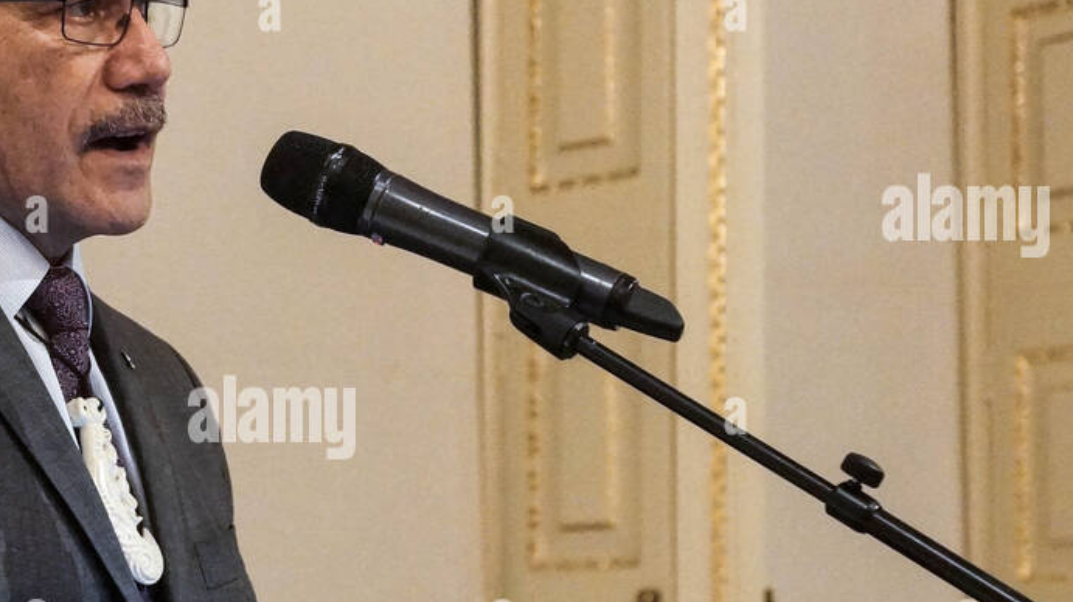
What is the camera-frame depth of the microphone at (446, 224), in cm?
170.4
